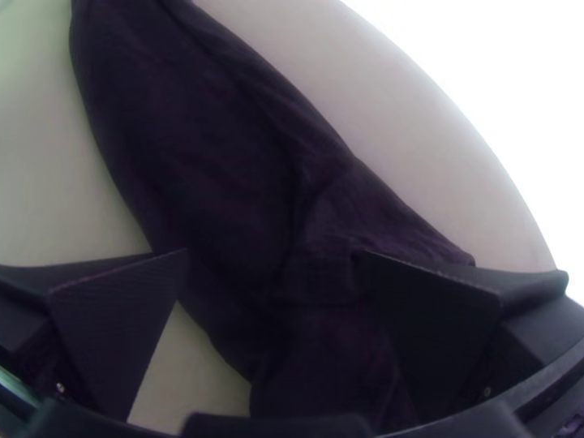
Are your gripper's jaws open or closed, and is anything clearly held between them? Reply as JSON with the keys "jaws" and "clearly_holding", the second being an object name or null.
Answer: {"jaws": "open", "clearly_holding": null}
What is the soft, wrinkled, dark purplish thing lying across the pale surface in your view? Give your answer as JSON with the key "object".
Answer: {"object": "piece of fabric"}
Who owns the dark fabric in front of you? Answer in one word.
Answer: Unknown
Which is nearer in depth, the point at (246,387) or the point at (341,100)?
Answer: the point at (246,387)
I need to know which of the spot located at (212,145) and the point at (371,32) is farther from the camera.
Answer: the point at (371,32)
